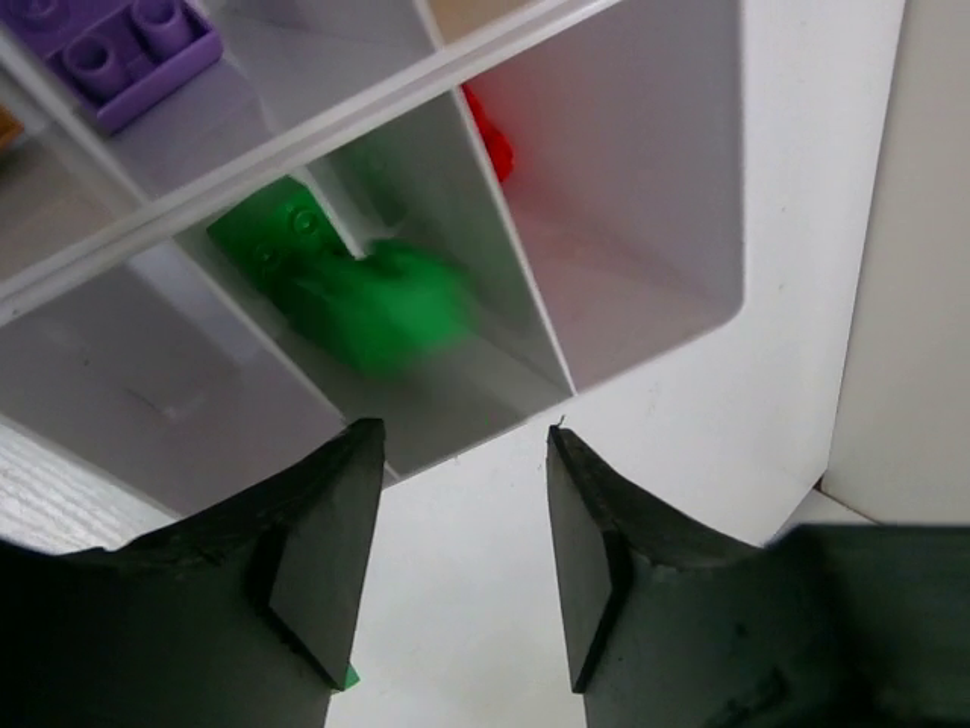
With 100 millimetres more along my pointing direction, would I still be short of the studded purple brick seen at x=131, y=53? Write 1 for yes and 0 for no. 0
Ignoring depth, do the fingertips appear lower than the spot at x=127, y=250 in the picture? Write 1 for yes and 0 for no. 1.
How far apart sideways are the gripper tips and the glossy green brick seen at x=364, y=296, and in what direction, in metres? 0.029 metres to the left, more or less.
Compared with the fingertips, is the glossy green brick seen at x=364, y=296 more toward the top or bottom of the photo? The glossy green brick seen at x=364, y=296 is closer to the top edge than the fingertips.
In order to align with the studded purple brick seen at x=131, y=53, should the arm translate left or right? Left, no doubt.
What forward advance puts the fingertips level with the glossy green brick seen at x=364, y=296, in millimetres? 42 millimetres forward.
